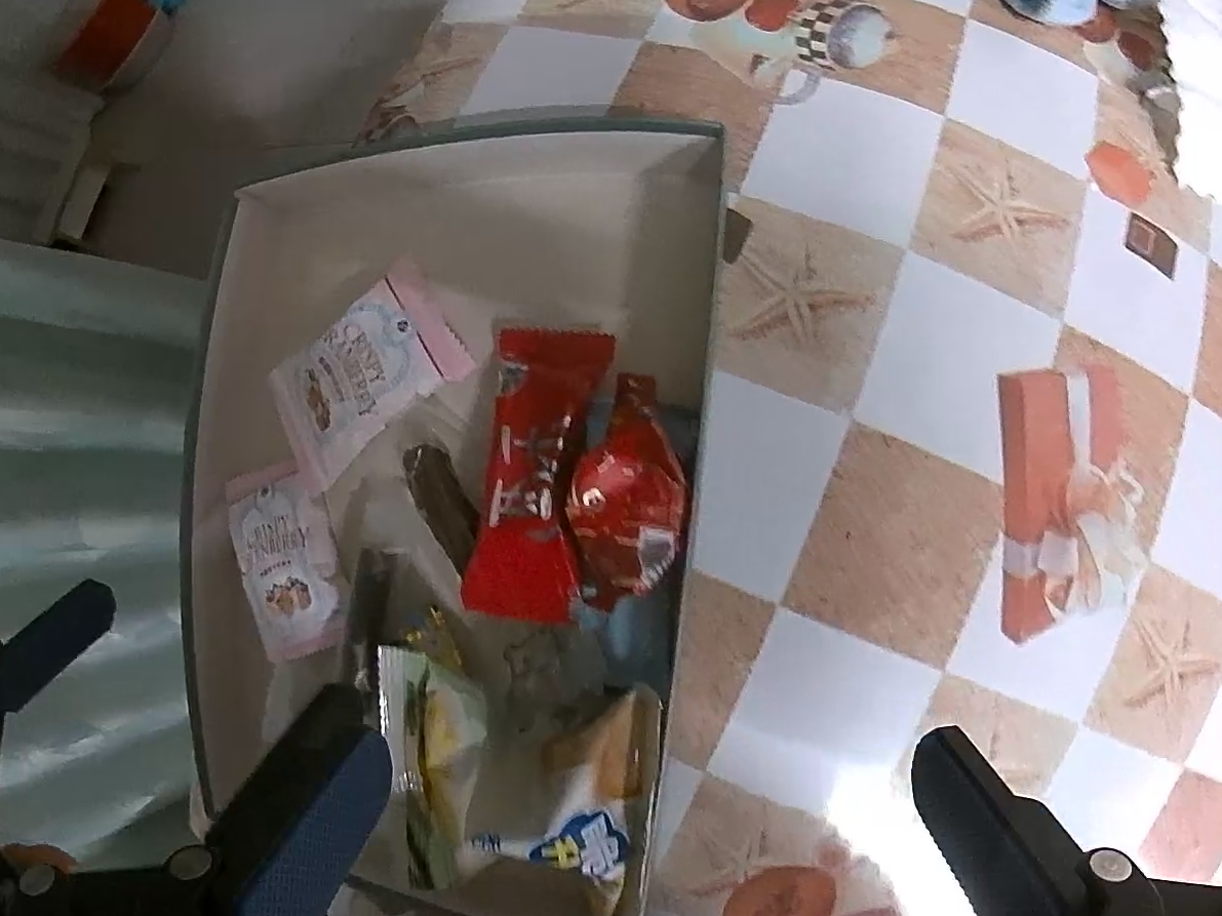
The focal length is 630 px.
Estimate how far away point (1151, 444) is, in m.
0.172
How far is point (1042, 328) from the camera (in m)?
0.178
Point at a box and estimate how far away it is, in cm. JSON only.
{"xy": [572, 223], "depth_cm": 20.2}
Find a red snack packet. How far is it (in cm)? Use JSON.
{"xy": [520, 570], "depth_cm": 19.2}
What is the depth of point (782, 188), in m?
0.192
